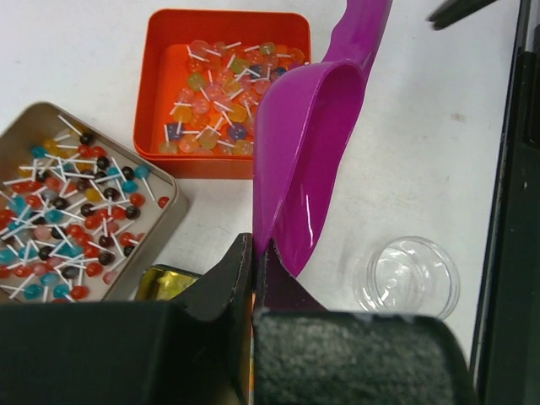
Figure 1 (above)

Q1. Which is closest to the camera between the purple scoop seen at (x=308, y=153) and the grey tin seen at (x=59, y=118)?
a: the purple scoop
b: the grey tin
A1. a

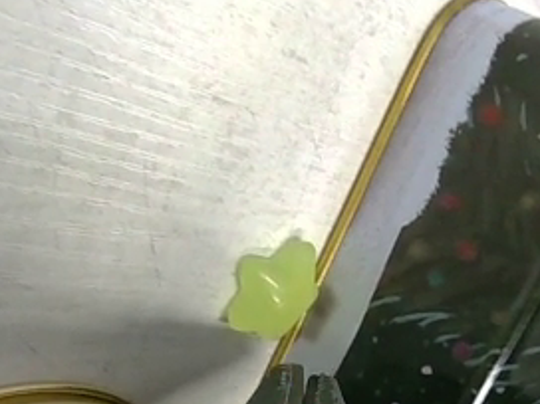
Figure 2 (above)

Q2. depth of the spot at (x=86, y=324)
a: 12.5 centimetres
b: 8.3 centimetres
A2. a

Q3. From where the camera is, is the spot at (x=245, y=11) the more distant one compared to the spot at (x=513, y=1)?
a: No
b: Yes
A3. a

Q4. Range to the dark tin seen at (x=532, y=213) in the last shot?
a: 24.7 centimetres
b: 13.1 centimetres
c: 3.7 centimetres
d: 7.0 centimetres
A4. b

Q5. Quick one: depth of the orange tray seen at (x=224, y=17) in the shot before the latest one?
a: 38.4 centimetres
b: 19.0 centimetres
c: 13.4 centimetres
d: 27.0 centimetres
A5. a

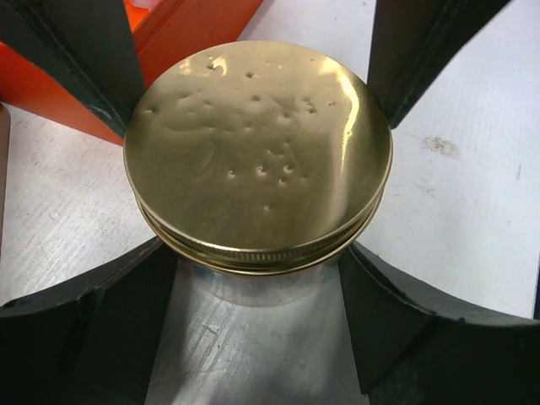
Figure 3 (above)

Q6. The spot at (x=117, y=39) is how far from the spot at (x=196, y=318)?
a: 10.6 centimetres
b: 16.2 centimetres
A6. a

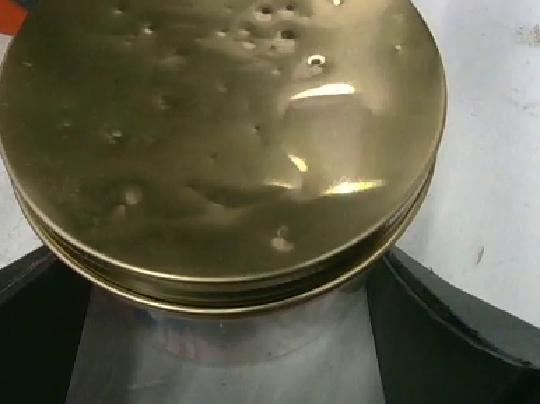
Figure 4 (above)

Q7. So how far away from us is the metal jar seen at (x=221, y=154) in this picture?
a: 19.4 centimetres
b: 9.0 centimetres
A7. b

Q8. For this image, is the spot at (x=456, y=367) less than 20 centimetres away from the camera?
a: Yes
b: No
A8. a

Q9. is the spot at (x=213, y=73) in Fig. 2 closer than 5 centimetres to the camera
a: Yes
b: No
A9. b

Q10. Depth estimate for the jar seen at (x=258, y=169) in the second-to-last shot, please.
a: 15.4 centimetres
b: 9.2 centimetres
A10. b

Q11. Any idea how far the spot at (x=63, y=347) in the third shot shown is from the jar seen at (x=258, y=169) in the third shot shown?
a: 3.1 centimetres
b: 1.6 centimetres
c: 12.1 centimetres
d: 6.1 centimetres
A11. d

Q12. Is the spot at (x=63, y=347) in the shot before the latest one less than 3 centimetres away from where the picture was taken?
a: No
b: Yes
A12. a

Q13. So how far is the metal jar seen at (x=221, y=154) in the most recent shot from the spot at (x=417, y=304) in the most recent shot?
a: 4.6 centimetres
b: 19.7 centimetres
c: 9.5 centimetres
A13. a

